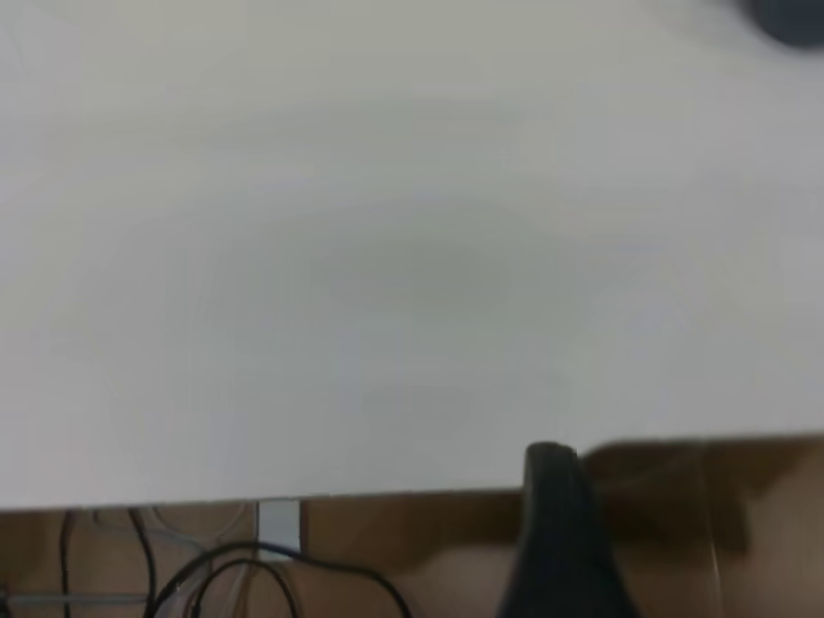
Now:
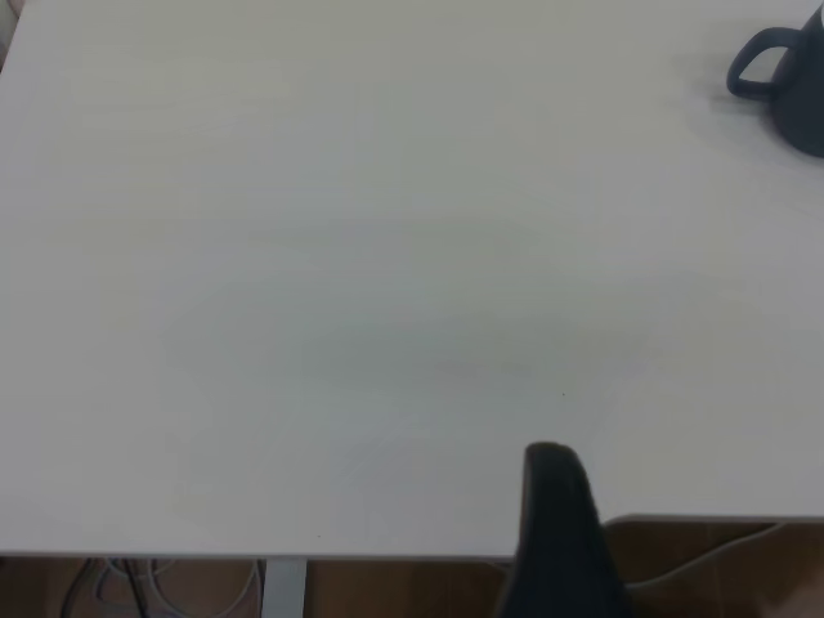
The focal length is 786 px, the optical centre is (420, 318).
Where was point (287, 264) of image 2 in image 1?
[249, 198]
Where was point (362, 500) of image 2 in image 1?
[343, 439]
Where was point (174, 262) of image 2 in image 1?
[128, 201]
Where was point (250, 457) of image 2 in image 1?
[226, 403]
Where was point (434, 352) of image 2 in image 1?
[409, 283]
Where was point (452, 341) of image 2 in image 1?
[427, 271]
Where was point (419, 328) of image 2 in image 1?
[391, 260]
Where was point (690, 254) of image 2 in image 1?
[670, 164]
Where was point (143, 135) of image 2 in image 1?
[82, 62]
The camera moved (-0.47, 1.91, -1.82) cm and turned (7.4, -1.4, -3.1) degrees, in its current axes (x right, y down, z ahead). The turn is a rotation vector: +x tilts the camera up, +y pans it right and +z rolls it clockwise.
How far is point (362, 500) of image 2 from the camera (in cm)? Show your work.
In image 1: (343, 439)
Lens distortion: small
Without the rotation = (343, 439) rotated by (-7.4, 1.4, 3.1) degrees = (351, 541)
Shift in y = 541 − 500 = 41 px
Pixels from centre = 541 − 318 = 223 px
Depth = (focal length × move down − pixels from centre × move ahead) ÷ shift = (786 × 1.91 − 223 × (-1.82)) ÷ 41 = (1501.26 − (-405.86)) ÷ 41 = 1907.12 ÷ 41 = 46.5 cm
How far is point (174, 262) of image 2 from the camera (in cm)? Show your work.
In image 1: (128, 201)
Lens distortion: small
Without the rotation = (128, 201) rotated by (-7.4, 1.4, 3.1) degrees = (157, 289)
Shift in y = 289 − 262 = 27 px
Pixels from centre = 289 − 318 = -29 px
Depth = (focal length × move down − pixels from centre × move ahead) ÷ shift = (786 × 1.91 − (-29) × (-1.82)) ÷ 27 = (1501.26 − 52.78) ÷ 27 = 1448.48 ÷ 27 = 53.6 cm
